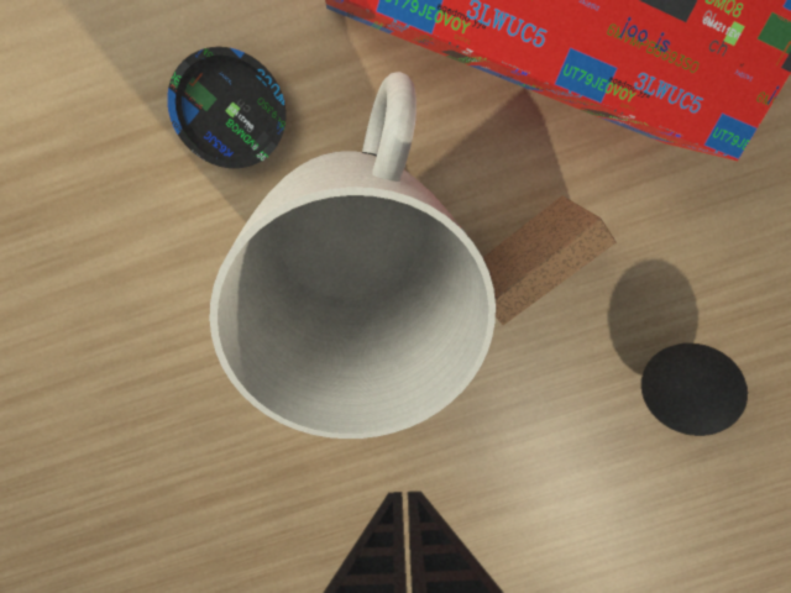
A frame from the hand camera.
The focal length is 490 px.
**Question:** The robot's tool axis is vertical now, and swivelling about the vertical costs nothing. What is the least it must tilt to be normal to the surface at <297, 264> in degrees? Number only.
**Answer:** 1

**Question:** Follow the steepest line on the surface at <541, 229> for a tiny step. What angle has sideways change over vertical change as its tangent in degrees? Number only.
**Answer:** 0

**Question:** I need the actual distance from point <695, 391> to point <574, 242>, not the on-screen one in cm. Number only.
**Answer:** 12.6

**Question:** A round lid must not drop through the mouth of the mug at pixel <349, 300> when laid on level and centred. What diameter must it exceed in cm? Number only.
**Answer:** 9.1

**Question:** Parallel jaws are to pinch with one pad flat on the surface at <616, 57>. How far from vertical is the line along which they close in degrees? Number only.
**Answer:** 0

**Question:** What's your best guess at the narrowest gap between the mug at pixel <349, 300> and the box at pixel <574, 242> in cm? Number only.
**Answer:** 2.5

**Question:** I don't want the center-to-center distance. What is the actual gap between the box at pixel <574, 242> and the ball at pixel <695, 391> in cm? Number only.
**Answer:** 10.3

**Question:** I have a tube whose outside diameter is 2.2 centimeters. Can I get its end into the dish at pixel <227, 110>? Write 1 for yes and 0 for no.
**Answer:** 1

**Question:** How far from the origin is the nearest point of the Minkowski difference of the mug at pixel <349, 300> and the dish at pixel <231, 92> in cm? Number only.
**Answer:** 1.3

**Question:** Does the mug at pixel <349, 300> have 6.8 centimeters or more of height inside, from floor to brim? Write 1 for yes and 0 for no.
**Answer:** 1

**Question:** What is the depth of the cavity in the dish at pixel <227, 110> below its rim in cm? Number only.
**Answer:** 0.6

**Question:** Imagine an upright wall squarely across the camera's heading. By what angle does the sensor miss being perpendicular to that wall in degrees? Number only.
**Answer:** 26

